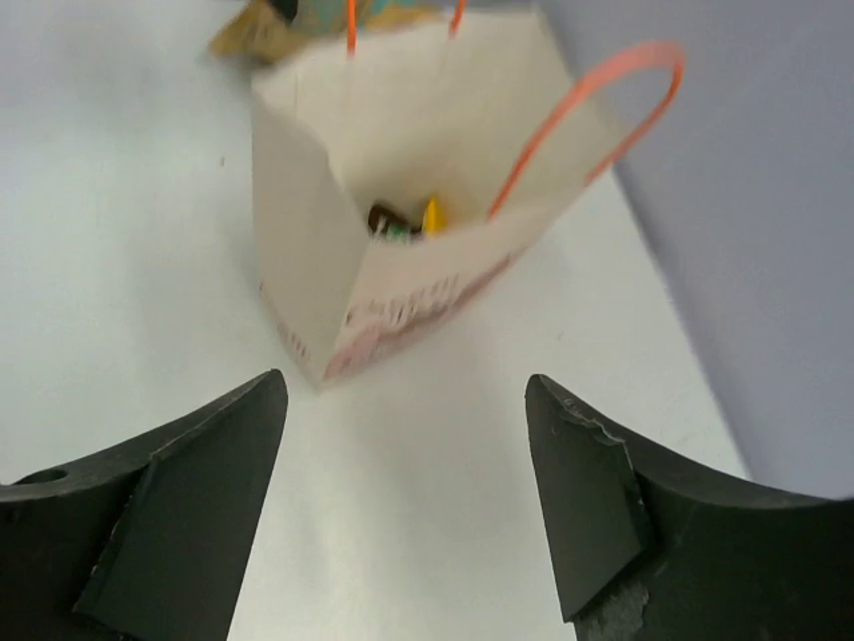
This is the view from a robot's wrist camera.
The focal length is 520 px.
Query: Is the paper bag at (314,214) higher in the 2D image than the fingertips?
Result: Yes.
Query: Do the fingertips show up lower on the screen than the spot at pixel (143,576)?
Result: No.
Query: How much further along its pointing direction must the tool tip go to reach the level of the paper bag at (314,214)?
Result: 153 mm from the fingertips.
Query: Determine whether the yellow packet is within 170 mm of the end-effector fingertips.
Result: no
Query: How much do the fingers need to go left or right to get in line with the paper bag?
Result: Something like 58 mm left.
